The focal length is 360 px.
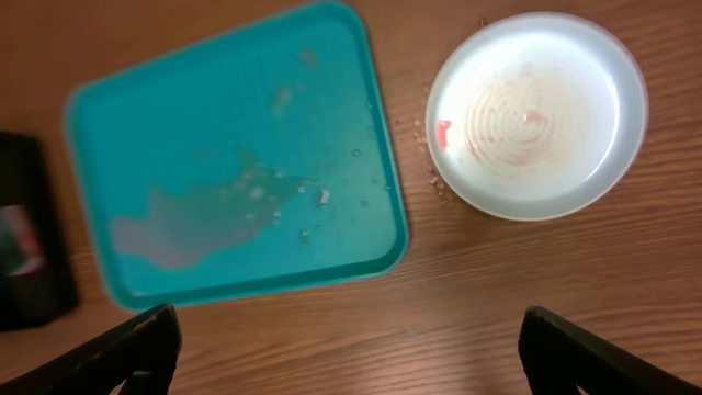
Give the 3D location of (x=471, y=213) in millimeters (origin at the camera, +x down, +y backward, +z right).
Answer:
(18, -377, 131)

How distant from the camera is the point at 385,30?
0.385m

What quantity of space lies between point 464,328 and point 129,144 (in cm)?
47.7

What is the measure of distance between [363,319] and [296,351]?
0.097 metres

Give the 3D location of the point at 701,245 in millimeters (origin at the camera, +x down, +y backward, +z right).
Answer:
(46, -331, 331)

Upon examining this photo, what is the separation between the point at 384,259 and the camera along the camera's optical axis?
39.8 centimetres

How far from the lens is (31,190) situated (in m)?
0.480

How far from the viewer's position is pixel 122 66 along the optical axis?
1.537 feet

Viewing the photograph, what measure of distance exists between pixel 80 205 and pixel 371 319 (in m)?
0.436

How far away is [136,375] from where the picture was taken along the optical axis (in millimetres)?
81

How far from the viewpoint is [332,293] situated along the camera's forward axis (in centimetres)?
42.0

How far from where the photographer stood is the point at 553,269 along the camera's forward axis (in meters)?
0.362

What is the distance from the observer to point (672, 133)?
0.329m

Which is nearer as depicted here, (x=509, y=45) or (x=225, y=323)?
(x=509, y=45)

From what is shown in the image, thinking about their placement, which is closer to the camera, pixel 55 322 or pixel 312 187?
pixel 312 187

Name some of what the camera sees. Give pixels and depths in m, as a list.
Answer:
- plate (539, 66): 0.342 m

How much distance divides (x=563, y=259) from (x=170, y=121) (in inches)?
19.04

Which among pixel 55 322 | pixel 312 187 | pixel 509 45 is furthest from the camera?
pixel 55 322
